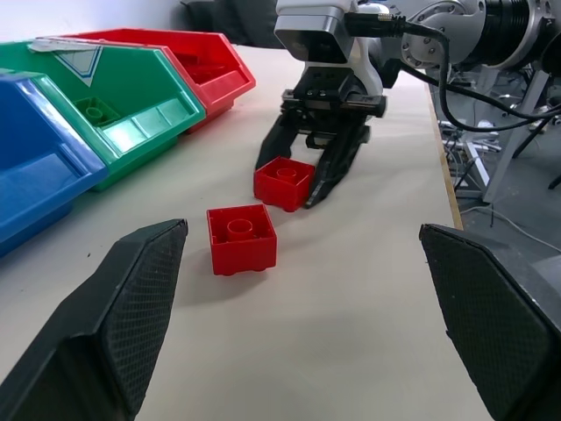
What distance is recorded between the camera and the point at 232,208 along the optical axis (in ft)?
0.586

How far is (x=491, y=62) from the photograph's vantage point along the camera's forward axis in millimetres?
284

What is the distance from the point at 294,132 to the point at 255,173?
0.233ft

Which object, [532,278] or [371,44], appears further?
[371,44]

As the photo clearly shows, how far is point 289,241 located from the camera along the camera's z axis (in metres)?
0.194

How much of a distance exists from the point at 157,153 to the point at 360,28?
0.180m

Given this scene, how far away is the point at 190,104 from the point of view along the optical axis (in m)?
0.286

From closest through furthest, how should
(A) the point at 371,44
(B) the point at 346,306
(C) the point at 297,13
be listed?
(B) the point at 346,306 < (C) the point at 297,13 < (A) the point at 371,44

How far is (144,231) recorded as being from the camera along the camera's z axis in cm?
8.3

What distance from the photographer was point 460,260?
8.1cm

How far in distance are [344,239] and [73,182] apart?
0.493 ft

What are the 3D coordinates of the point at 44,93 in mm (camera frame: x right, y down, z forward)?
(-132, -66, 191)

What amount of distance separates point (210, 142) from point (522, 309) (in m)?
0.286

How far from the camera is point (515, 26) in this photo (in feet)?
0.842

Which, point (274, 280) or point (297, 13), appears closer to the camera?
point (274, 280)

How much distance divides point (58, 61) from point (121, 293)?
0.328m

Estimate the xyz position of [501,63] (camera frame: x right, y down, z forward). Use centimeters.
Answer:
(18.7, -12.4, 28.3)

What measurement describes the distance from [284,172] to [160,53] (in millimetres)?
157

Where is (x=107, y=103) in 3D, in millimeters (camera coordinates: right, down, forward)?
(-155, -98, 309)

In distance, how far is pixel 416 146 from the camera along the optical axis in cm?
31.6

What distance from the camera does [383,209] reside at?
0.224m

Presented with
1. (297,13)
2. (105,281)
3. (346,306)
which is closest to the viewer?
(105,281)

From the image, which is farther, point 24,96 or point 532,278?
point 24,96
